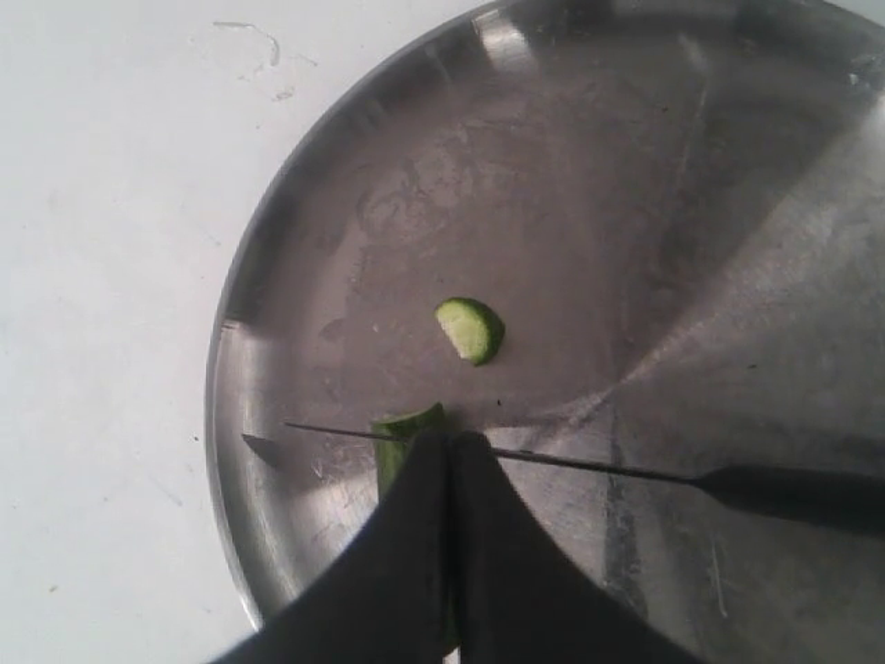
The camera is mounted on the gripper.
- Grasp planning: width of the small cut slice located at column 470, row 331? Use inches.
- 0.7 in.
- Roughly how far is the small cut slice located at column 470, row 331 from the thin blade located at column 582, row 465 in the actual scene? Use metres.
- 0.054 m.
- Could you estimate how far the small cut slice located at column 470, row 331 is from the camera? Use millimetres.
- 218 mm.
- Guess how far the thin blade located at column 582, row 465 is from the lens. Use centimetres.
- 21.0 cm.
